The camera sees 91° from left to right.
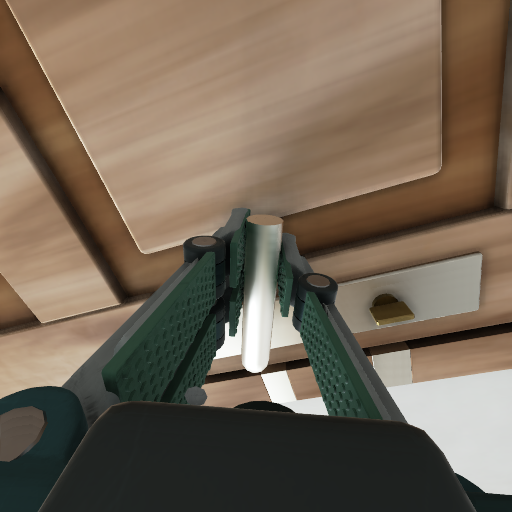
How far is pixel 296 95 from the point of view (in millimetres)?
171

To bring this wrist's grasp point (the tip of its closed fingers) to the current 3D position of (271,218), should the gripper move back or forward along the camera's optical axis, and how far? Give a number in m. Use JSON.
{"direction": "back", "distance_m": 0.018}

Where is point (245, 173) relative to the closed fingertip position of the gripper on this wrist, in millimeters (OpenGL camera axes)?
(-12, 67, -19)

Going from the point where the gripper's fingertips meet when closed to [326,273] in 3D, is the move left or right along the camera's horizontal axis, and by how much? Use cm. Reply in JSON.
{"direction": "right", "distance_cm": 5.8}

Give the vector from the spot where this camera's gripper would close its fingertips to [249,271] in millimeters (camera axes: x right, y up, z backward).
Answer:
(-8, -7, 15)

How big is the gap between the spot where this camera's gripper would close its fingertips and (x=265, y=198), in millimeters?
56

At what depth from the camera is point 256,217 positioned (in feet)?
0.517

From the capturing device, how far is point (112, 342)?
68 millimetres

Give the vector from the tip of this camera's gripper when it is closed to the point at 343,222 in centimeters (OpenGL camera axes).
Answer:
(7.1, 3.2, -3.9)

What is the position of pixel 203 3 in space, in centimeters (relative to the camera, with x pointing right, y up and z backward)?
(-3.2, 15.5, -15.4)

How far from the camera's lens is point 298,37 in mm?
158

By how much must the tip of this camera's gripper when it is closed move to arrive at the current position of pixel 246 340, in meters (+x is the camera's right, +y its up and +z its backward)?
(-0.011, -0.060, -0.010)

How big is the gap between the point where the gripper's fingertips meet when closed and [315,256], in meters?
0.065

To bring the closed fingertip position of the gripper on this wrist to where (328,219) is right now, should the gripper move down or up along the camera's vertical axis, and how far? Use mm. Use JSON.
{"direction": "up", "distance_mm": 34}

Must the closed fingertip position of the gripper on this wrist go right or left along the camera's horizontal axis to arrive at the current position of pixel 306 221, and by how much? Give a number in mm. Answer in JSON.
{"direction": "right", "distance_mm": 39}

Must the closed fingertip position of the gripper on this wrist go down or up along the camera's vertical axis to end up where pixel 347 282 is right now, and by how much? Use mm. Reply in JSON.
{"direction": "down", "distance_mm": 21}

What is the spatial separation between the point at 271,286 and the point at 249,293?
1.6 centimetres

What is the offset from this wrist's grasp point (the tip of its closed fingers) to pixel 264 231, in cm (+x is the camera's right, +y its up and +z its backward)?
(0.1, 1.7, 3.0)

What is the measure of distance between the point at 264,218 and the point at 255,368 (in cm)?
11.7

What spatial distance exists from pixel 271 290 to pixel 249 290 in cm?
1.5
